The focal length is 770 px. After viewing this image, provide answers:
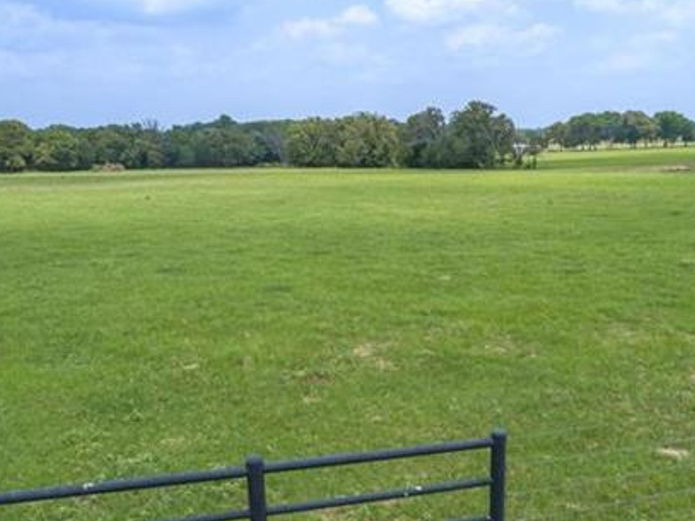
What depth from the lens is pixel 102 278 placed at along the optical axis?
19715mm

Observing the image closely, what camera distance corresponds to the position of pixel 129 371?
1189 centimetres

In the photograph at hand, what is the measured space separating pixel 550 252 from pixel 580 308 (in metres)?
7.30

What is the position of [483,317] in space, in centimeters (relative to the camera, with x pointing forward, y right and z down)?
(1436, 258, 109)

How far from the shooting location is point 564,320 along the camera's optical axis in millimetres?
13990

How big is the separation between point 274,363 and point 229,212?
2510cm

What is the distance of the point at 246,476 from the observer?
190 inches

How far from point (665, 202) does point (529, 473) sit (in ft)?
102

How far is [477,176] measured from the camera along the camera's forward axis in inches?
2910

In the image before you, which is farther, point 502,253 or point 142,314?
point 502,253

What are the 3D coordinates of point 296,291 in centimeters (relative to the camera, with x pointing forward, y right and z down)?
(1751, -114, 70)

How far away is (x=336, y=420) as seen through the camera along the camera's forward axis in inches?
378

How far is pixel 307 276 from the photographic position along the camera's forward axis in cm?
1928

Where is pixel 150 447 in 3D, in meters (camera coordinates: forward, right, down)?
(8.99, -2.26, 2.17)

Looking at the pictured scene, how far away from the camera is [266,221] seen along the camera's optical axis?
32.3 m

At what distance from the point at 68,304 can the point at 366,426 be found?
31.6 feet

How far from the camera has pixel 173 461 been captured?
28.1 feet

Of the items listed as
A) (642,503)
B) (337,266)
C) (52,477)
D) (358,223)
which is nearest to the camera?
(642,503)

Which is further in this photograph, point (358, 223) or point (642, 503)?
point (358, 223)

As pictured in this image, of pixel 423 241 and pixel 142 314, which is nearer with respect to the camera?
pixel 142 314

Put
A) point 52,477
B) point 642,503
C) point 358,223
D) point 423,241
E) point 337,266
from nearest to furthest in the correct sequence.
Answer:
1. point 642,503
2. point 52,477
3. point 337,266
4. point 423,241
5. point 358,223

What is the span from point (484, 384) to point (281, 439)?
125 inches

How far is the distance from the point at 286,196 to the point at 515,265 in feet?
95.5
